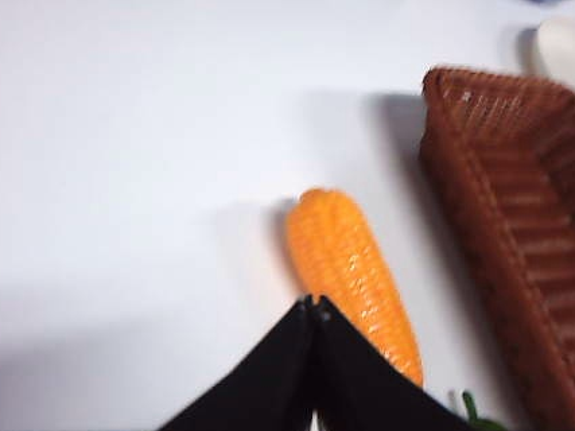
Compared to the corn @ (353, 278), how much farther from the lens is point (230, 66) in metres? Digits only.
0.113
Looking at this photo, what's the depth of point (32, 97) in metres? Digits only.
0.353
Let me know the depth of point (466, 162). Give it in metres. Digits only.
0.393
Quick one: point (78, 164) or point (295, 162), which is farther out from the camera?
point (295, 162)
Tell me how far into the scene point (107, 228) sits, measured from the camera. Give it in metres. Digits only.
0.333
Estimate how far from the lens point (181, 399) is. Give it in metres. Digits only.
0.306
